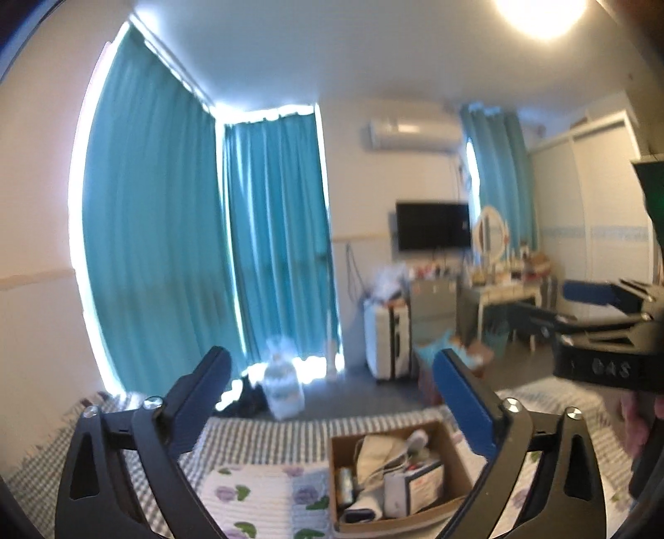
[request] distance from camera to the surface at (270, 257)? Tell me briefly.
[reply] Approximately 2.18 metres.
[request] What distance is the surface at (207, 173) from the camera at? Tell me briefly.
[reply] Depth: 1.74 metres.
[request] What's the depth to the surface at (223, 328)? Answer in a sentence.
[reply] The camera is 1.84 metres from the surface at (223, 328).
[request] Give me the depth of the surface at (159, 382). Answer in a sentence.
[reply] I'd say 1.00 metres.
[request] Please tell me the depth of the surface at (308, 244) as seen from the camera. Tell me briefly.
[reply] Roughly 2.18 metres from the viewpoint.
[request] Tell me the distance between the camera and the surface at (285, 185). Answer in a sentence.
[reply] It's roughly 2.10 metres from the lens.
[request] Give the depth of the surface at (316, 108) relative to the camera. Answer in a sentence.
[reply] That's 2.01 metres.
